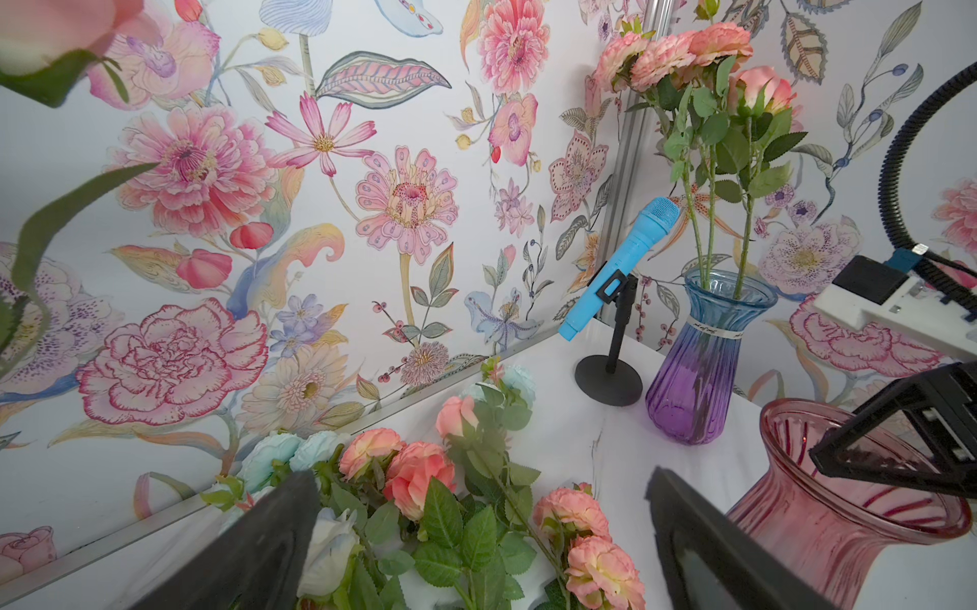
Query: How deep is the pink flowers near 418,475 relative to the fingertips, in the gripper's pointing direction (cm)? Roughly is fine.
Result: Roughly 17 centimeters.
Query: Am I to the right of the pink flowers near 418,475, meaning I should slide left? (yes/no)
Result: yes
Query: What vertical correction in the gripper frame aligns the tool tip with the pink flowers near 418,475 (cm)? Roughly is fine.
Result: Down 22 centimeters.
